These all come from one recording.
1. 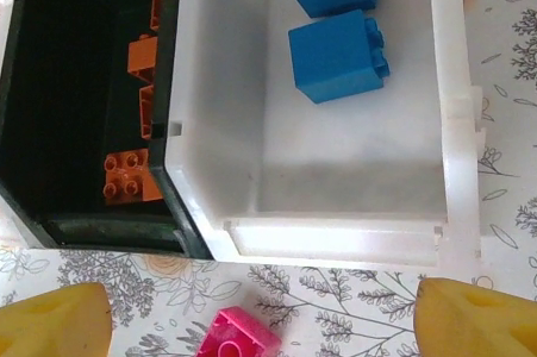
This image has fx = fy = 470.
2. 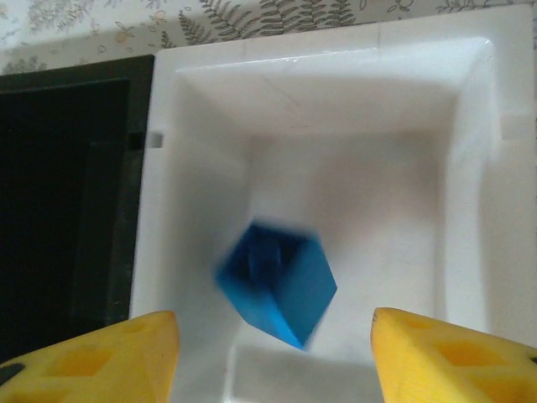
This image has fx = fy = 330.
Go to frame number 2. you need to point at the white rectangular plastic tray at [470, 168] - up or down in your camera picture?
Up.

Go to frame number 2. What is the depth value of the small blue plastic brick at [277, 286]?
120 millimeters.

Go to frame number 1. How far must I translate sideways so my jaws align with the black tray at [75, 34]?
117 millimeters to the left.

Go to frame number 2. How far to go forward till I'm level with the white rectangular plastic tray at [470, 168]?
32 millimeters.

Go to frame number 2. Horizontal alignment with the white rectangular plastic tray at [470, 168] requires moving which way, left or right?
Right.

